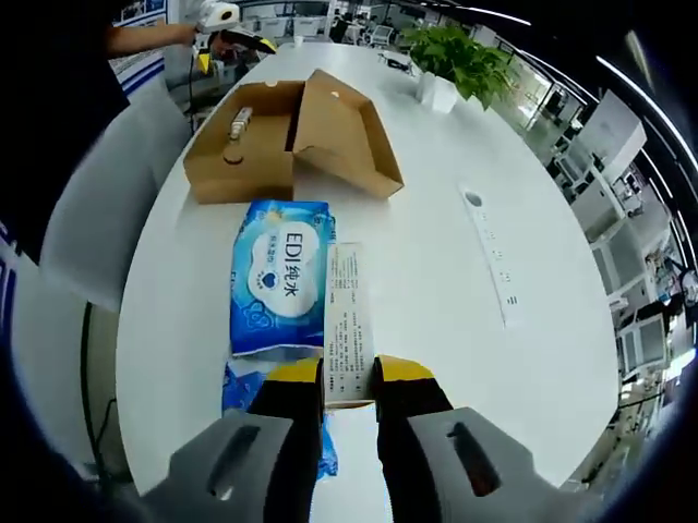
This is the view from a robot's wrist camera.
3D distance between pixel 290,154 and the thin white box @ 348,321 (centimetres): 21.3
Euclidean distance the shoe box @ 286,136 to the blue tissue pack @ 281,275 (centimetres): 31.6
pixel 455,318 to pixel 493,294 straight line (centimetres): 9.0
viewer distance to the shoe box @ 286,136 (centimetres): 40.2
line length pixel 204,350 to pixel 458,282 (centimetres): 34.3
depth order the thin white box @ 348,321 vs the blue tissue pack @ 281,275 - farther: blue tissue pack
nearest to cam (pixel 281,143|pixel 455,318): pixel 455,318
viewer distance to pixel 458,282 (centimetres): 30.3
